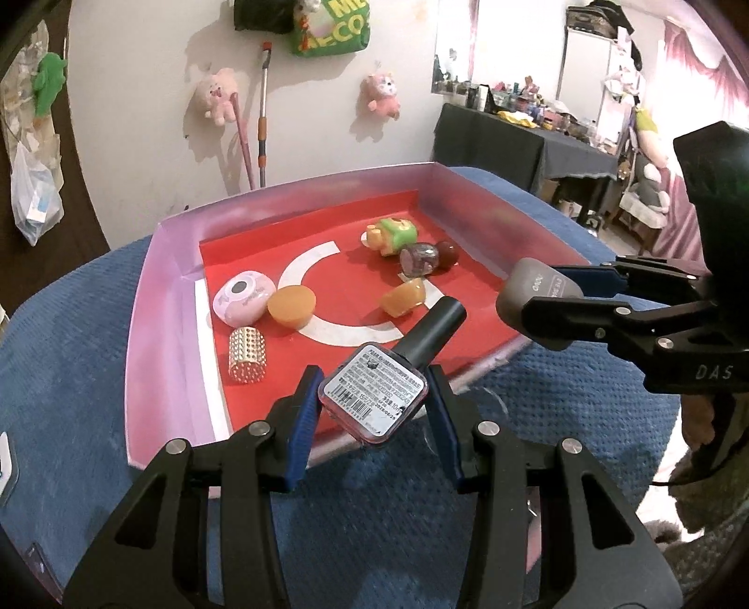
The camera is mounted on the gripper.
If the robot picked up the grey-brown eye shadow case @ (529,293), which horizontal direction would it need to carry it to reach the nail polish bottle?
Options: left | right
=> left
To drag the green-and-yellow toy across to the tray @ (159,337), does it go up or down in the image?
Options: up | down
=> down
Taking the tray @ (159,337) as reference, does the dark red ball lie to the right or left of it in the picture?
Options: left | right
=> right
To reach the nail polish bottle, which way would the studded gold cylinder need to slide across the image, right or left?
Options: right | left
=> right
